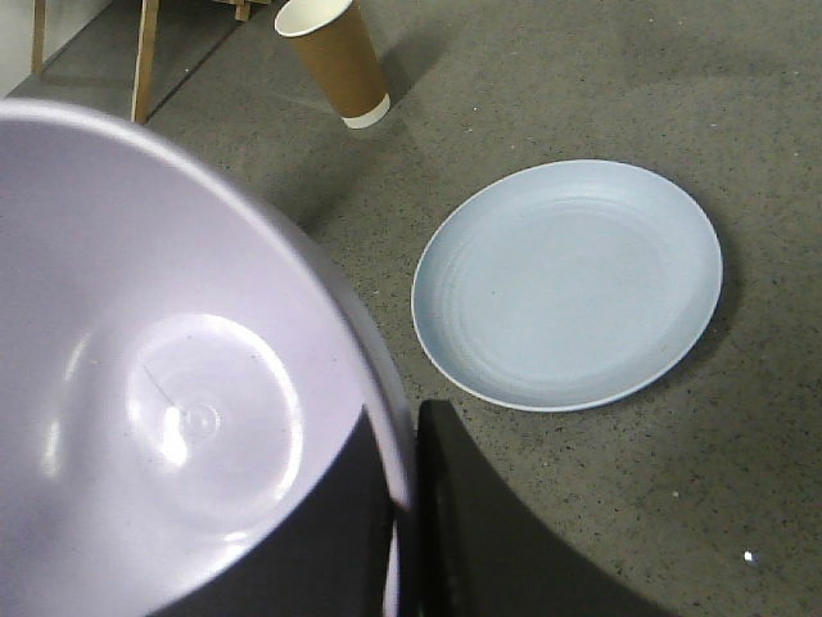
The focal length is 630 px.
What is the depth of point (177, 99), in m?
0.909
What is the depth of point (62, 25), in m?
1.192
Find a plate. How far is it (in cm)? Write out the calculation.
Location: (567, 286)
Edge pixels: (414, 286), (719, 286)
Size in the image = 719 - 414 = 305 px
Actual size ~ 21.8 cm
Depth = focal length * actual size / size in the image = 630 * 21.8 / 305 = 45.0 cm
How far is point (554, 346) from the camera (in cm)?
44.3
